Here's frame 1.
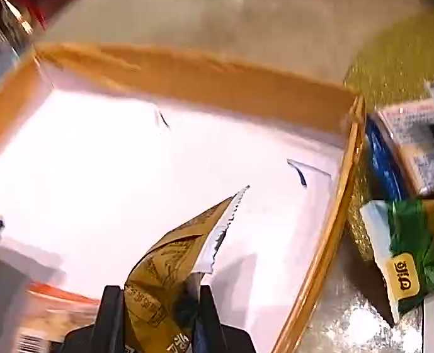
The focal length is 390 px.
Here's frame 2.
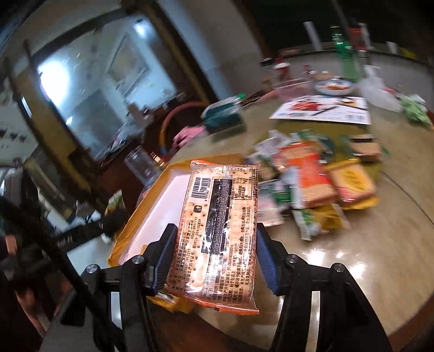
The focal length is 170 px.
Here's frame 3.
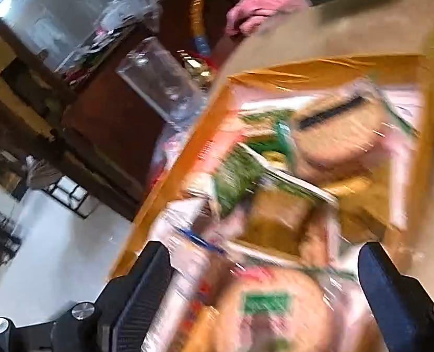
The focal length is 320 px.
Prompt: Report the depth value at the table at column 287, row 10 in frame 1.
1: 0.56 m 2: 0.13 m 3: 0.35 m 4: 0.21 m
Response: 3

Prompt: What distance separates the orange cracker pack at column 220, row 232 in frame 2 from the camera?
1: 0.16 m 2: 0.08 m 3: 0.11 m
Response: 3

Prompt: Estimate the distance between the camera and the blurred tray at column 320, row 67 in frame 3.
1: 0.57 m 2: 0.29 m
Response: 2

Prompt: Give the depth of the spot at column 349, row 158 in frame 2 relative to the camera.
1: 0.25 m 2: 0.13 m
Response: 1

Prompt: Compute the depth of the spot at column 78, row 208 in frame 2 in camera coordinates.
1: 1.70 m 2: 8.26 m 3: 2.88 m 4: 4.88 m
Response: 1

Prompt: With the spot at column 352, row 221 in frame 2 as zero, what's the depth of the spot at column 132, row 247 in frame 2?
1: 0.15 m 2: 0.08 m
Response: 1

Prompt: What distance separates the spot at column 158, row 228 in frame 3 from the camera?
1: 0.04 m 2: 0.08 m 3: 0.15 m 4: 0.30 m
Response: 4

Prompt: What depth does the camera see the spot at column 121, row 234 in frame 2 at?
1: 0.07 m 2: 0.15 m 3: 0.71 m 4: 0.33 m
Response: 4

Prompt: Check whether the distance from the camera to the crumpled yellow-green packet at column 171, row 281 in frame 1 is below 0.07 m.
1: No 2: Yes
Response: 1

